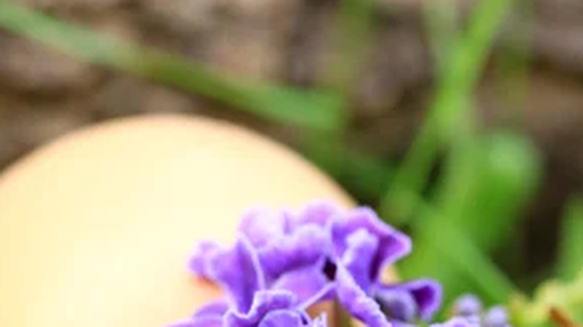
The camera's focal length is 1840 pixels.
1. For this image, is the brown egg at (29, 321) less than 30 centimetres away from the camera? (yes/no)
yes
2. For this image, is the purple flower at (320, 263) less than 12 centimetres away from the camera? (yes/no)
no
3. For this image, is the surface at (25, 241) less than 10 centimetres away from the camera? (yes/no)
no
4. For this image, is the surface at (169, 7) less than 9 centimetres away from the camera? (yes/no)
no
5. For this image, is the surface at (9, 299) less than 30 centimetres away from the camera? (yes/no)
yes
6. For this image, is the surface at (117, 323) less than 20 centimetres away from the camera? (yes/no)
yes
